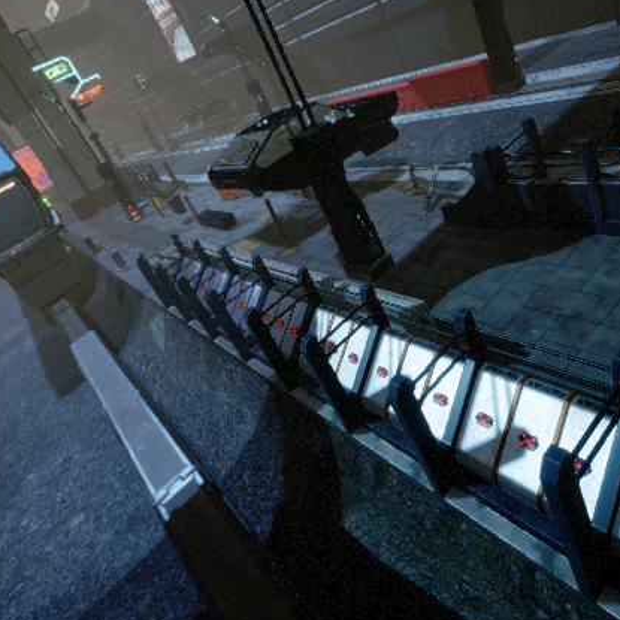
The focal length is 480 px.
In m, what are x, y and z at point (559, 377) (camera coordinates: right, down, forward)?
(2.37, 0.60, 4.76)

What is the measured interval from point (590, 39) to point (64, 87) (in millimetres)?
69675

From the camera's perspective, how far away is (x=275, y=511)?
20.3 ft

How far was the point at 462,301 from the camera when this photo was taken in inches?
246

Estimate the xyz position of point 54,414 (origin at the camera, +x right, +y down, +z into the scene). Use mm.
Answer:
(-5720, 2267, 10935)

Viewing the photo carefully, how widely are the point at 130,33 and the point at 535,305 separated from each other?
42293mm

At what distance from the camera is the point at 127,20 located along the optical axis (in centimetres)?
3541

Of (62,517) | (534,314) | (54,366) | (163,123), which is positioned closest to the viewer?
(534,314)

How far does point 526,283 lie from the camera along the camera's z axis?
19.6ft

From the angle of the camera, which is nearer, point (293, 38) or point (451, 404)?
point (451, 404)

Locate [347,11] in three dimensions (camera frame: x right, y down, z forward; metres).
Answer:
(1.66, -13.18, 19.53)

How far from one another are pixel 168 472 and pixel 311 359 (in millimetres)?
3180

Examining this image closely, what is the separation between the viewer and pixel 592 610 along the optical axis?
3.45m

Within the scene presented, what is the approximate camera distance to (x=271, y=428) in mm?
6776

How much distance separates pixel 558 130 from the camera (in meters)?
8.96

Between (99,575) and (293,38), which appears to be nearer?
(99,575)

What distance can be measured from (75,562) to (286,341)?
14.3ft

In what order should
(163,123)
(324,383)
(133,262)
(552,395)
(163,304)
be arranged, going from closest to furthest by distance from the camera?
(552,395), (324,383), (163,304), (133,262), (163,123)

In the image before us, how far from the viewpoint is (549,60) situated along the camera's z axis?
41.6 ft

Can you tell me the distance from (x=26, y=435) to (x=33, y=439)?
17.7 inches

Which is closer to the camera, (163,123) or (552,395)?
(552,395)

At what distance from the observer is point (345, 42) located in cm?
2106

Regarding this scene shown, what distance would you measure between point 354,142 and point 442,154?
238 cm
